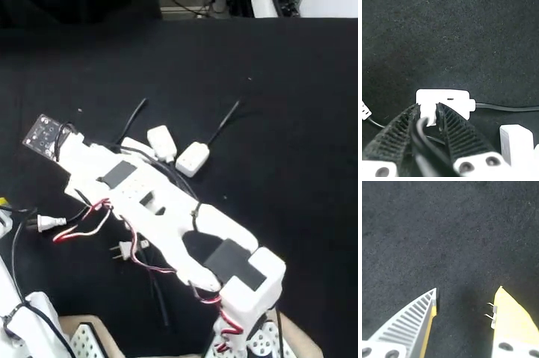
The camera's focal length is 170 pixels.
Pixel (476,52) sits 18.2 cm from the camera.
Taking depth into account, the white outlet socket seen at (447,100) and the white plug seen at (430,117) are 2.6 cm apart.
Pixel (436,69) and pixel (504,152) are 10.2 cm apart.
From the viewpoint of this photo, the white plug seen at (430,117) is 13.1 cm away.
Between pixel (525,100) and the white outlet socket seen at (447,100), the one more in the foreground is the white outlet socket seen at (447,100).
